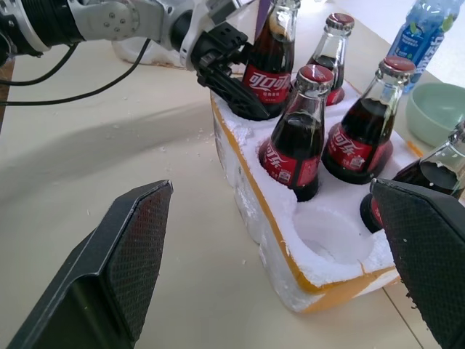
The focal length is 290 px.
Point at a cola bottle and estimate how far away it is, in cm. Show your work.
Position in the image: (357, 152)
Edge pixels: (348, 181), (386, 58)
Apparent size = sqrt((386 - 348)^2 + (181 - 58)^2) = 129 px
Actual size: about 11.8 cm
Depth = focal length * actual size / apparent size = 290 * 11.8 / 129 = 26.5 cm
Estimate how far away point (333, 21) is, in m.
0.291
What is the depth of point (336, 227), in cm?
26.6
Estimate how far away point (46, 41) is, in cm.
29.3
